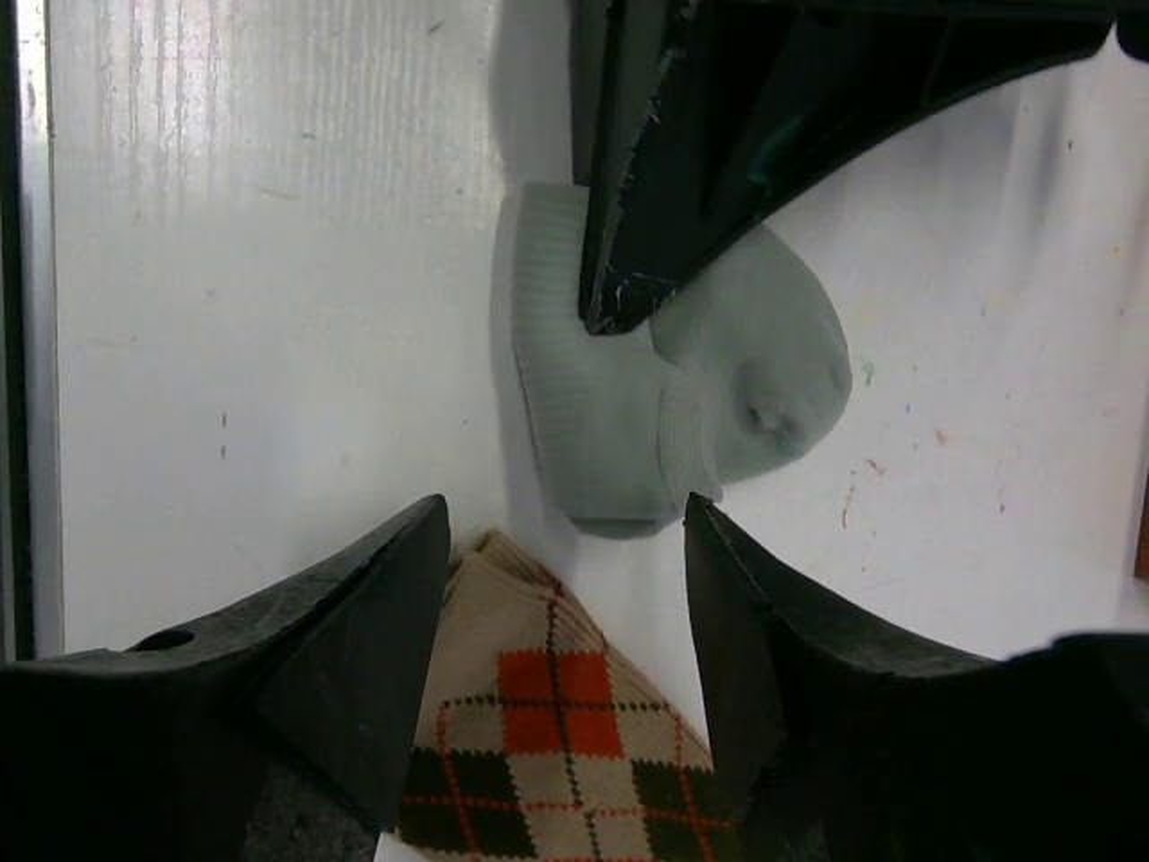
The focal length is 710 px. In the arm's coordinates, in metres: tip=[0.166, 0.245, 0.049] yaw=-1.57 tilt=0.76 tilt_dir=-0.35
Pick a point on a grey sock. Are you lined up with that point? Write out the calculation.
Grey sock: pixel (751, 331)
Where the gripper would land, going straight down: (520, 469)
Offset right in the picture ≈ 0.059 m
Offset up in the picture ≈ 0.037 m
Picture right, in the arm's axes = (cos(yaw), sin(yaw)) = (cos(-1.57), sin(-1.57)) = (0.001, -1.000)
Picture up, in the arm's axes = (-sin(yaw), cos(yaw)) = (1.000, 0.001)
Move = offset right × picture right + offset up × picture up = 0.059 × (0.001, -1.000) + 0.037 × (1.000, 0.001) = (0.037, -0.059) m
New position = tip + move = (0.166, 0.245) + (0.037, -0.059) = (0.203, 0.186) m
Distance to move = √(0.037² + (-0.059)²) = 0.070 m
Lined up (within 0.02 m)? 0.070 ≥ 0.02, so no
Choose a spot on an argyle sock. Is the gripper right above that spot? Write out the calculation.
Argyle sock: pixel (552, 755)
Where the gripper would land, going straight down: (520, 469)
Offset right in the picture ≈ 0.006 m
Offset up in the picture ≈ -0.081 m
Picture right, in the arm's axes = (cos(yaw), sin(yaw)) = (cos(-1.57), sin(-1.57)) = (0.001, -1.000)
Picture up, in the arm's axes = (-sin(yaw), cos(yaw)) = (1.000, 0.001)
Move = offset right × picture right + offset up × picture up = 0.006 × (0.001, -1.000) + (-0.081) × (1.000, 0.001) = (-0.081, -0.006) m
New position = tip + move = (0.166, 0.245) + (-0.081, -0.006) = (0.085, 0.239) m
Distance to move = √((-0.081)² + (-0.006)²) = 0.081 m
Lined up (within 0.02 m)? 0.081 ≥ 0.02, so no
